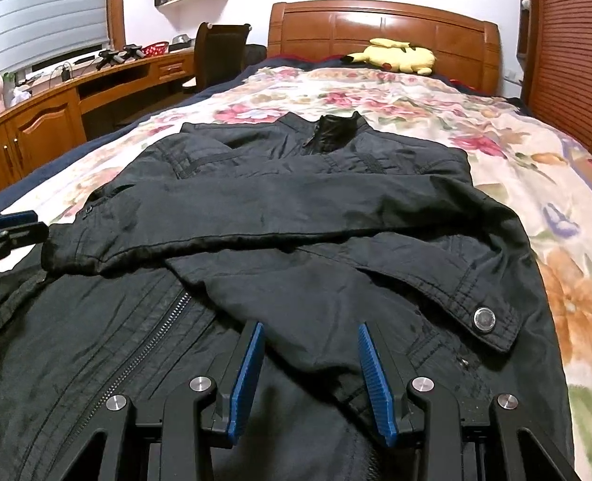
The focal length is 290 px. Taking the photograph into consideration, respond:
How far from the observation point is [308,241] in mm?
232

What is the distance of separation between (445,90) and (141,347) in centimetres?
162.7

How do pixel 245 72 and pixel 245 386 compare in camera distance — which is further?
pixel 245 72

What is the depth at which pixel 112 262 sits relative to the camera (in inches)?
8.68

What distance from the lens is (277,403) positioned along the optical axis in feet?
0.450

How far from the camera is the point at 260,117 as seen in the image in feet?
2.665

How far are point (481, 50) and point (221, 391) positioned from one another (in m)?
2.038

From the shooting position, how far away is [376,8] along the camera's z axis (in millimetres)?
1434

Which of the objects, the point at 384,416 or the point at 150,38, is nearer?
the point at 384,416

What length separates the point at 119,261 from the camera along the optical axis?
22.1cm

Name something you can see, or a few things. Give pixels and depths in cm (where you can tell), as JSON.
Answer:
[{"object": "chair", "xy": [221, 52], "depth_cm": 135.2}, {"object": "wooden desk", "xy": [54, 108]}, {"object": "black jacket", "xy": [295, 208]}]

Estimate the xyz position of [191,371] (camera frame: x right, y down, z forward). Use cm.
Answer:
(-6.0, 7.2, 15.5)

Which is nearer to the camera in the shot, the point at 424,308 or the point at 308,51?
the point at 424,308

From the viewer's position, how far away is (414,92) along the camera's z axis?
1.195m

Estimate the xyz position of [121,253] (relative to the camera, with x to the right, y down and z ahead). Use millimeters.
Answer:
(-143, 8, 223)

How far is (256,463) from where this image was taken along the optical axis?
11.1 cm

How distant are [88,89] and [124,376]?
1570 millimetres

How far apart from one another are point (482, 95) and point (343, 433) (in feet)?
5.845
